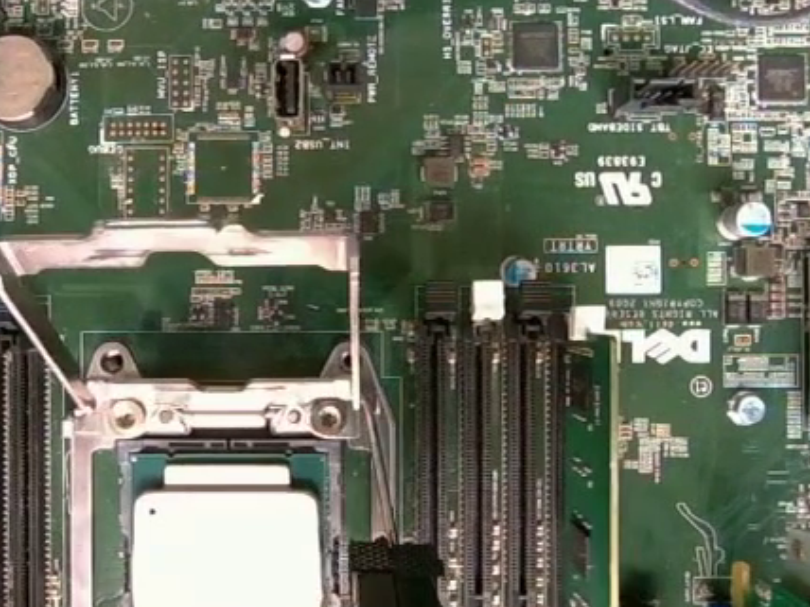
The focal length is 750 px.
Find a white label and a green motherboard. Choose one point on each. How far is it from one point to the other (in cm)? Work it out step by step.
White label: at (634, 267), depth: about 17.6 cm
Green motherboard: at (566, 140), depth: about 17.7 cm
Difference across the image: about 3.4 cm
Depth difference = 17.7 - 17.6 = 0.1 cm
Straight-line distance = sqrt(difference across the image^2 + depth difference^2) = sqrt(3.4^2 + 0.1^2) = 3.4 cm
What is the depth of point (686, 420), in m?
0.175
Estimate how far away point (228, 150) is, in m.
0.178
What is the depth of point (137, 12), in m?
0.179
